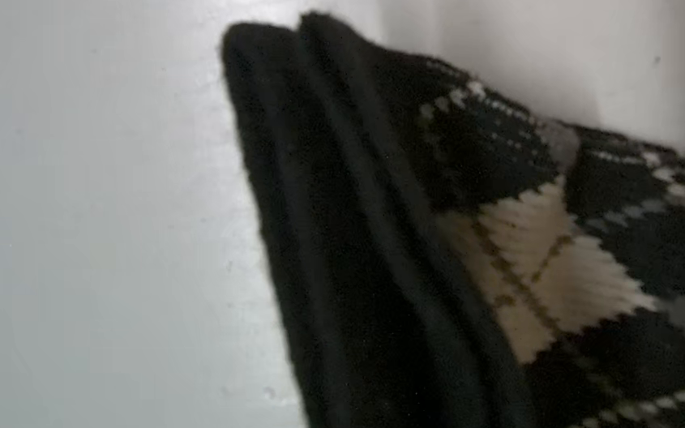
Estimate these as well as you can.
Compare the depth of the surface at (578, 255) and the surface at (21, 28); which is closer to the camera?
The surface at (578, 255).
Compare the depth of the surface at (659, 131) and the surface at (59, 203); which is closer to the camera?
The surface at (659, 131).
Tell me the distance from the camera to the surface at (186, 13).
11.4 centimeters.
Camera-to-surface at (118, 56) range?
12.0 centimeters.
What's the as-the-crow-flies distance from the surface at (59, 203) to the surface at (659, 131)?
12.6 centimeters.
the depth at the surface at (39, 165)?
13.0 centimeters.
How far is the surface at (186, 13) away from the surface at (578, 255)?
9.0 centimeters.
